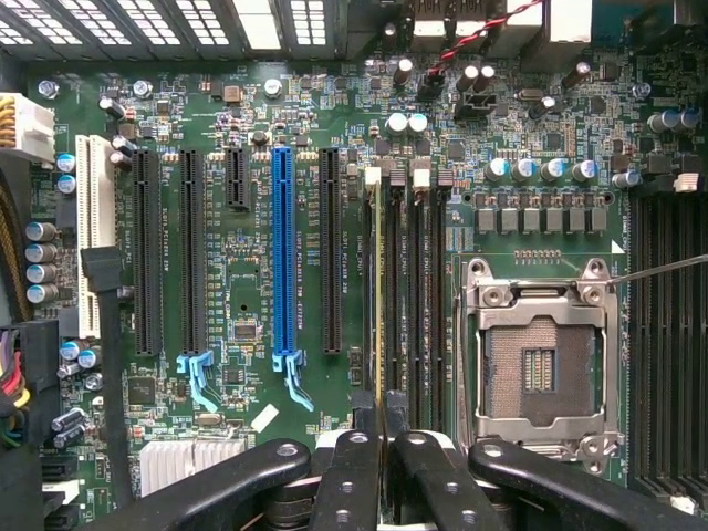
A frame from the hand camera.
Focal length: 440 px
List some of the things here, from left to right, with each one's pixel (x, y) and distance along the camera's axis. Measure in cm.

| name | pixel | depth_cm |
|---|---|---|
| black flat cable | [102, 267] | 17.8 |
| silver heatsink | [162, 464] | 19.1 |
| green motherboard | [397, 196] | 19.0 |

